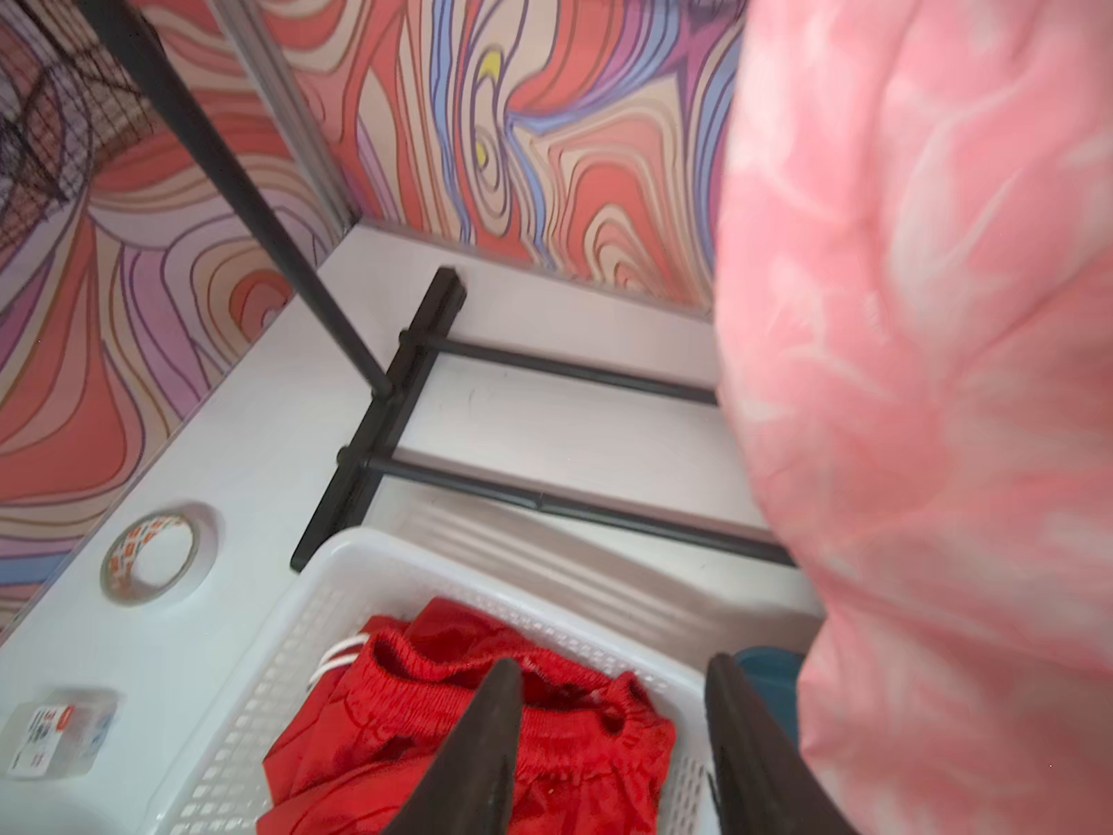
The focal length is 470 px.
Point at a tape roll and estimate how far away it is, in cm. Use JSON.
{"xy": [154, 534], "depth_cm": 50.1}
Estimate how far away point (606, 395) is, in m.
0.586
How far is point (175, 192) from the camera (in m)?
0.543
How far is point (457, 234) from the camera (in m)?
0.732
